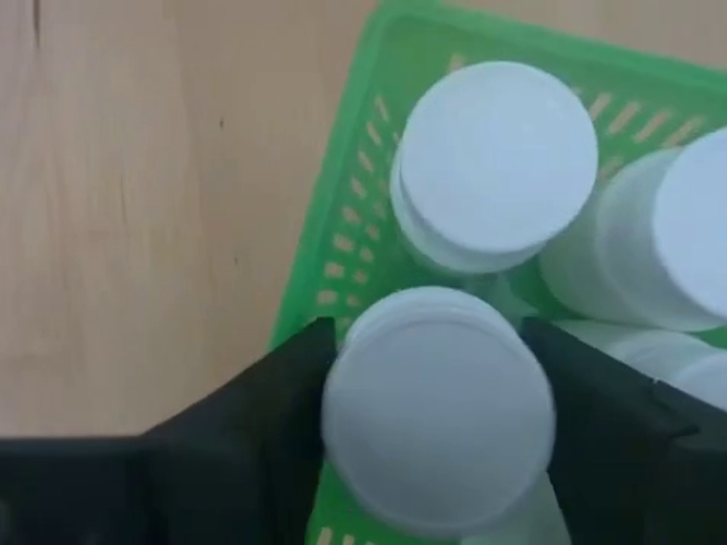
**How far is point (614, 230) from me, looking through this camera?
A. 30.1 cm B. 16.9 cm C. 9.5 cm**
C.

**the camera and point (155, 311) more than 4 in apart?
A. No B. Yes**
B.

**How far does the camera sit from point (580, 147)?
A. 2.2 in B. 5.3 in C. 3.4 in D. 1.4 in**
C.

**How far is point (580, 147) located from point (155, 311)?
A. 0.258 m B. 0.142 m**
B.

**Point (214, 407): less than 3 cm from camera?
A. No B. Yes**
A.

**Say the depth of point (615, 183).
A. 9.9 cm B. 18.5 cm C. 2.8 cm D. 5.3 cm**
A.

